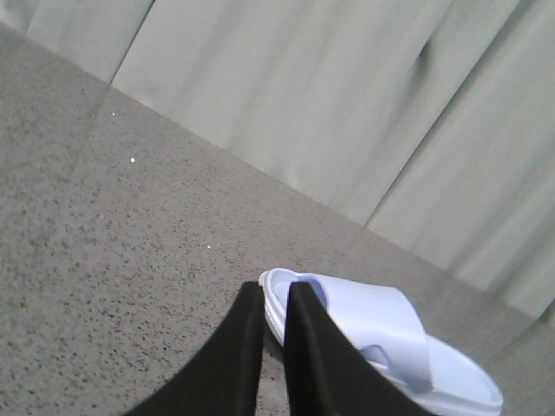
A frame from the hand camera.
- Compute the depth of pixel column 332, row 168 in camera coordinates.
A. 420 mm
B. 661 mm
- B.
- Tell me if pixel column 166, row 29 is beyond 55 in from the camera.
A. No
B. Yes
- A.
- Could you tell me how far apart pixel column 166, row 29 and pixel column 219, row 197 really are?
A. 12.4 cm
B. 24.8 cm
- B.
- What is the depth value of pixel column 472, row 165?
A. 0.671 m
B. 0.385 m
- A.
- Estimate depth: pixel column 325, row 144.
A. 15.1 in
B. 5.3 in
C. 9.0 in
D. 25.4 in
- D.
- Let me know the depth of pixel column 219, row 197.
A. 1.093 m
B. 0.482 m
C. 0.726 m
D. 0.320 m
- B.
